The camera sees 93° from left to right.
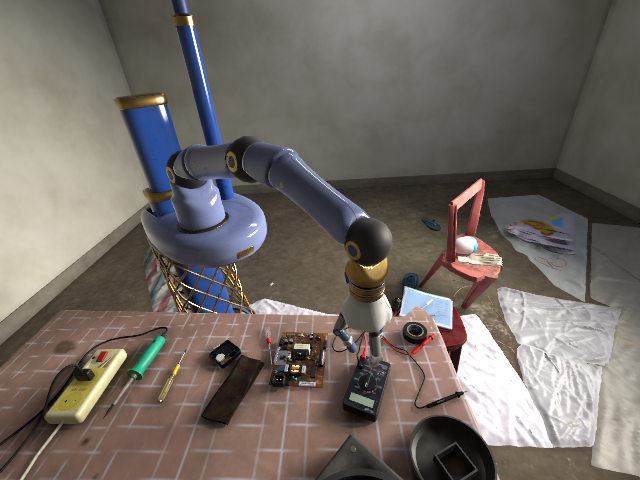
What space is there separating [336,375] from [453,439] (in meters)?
0.250

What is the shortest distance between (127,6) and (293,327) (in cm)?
352.0

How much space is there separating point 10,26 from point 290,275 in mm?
2462

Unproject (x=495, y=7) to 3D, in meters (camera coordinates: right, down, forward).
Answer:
(1.579, -2.092, 2.727)

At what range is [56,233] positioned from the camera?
2240 millimetres

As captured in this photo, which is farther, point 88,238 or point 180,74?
point 180,74

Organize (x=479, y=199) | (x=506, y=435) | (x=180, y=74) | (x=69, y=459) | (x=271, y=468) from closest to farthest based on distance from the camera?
(x=271, y=468) → (x=69, y=459) → (x=506, y=435) → (x=479, y=199) → (x=180, y=74)

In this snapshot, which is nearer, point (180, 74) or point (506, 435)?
point (506, 435)

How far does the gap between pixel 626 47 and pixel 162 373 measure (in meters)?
4.022

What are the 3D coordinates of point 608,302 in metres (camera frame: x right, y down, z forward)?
(1.705, 0.369, 1.791)

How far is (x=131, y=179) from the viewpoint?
3101 mm

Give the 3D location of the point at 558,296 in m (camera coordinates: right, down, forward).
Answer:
(1.470, 0.348, 1.868)

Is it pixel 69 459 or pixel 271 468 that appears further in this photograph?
pixel 69 459

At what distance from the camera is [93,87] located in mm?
2656

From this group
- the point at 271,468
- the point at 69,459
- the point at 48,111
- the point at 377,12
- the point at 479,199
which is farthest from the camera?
the point at 377,12

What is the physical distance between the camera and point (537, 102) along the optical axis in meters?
3.118

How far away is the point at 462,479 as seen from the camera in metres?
0.482

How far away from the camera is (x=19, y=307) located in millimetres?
1947

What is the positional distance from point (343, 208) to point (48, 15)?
3.170 meters

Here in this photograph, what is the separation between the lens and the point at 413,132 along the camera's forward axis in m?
3.295

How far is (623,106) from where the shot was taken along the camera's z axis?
2.630m

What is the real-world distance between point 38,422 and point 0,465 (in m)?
0.075

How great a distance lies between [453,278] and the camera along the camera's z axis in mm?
2079
